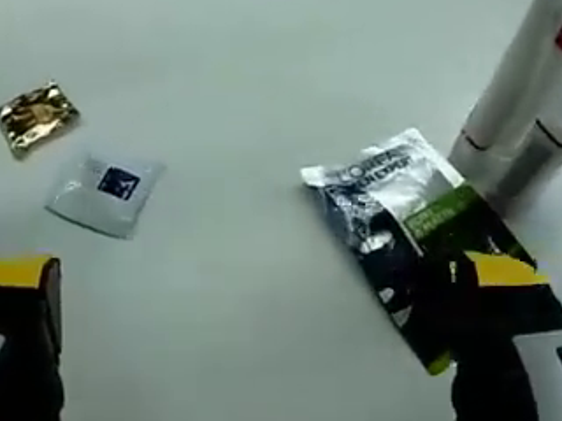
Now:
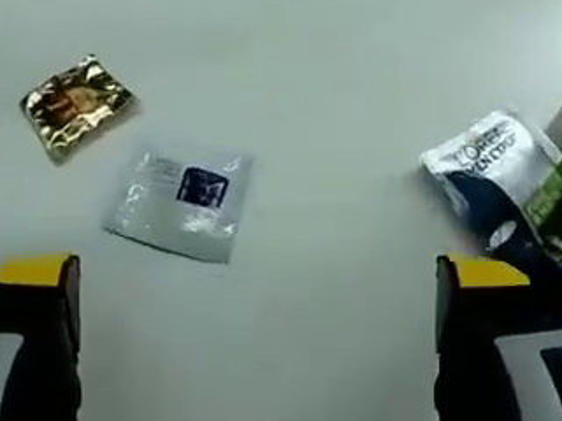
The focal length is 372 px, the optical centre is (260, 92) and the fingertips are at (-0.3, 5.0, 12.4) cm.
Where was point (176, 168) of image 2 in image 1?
[101, 167]
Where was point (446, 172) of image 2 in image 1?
[327, 187]
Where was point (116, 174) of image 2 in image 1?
[59, 170]
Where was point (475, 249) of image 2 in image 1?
[347, 253]
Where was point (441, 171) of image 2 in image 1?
[321, 185]
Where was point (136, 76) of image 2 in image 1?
[85, 98]
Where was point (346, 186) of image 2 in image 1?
[236, 191]
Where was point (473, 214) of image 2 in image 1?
[346, 224]
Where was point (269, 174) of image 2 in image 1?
[173, 177]
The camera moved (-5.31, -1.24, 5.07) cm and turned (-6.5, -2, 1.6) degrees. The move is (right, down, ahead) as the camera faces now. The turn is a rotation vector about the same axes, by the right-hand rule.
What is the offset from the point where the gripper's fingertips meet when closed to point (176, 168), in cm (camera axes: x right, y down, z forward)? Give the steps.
Same point in image 1: (101, 167)
Lens distortion: too large to triangulate
Depth ≈ 19.1 cm
Right of the camera ≈ -4.5 cm
Down from the camera ≈ 4.0 cm
Offset = (right, down, depth) - fingertips = (-4.5, 4.0, 19.1) - (-0.3, 5.0, 12.4) = (-4.2, -1.0, 6.7) cm
Is that point where the fingertips would close? no
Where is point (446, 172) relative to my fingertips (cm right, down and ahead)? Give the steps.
Same point in image 1: (327, 187)
Lens distortion: too large to triangulate
Depth ≈ 18.9 cm
Right of the camera ≈ 10.6 cm
Down from the camera ≈ 4.6 cm
Offset = (right, down, depth) - fingertips = (10.6, 4.6, 18.9) - (-0.3, 5.0, 12.4) = (10.9, -0.4, 6.5) cm
Is that point where the fingertips would close? no
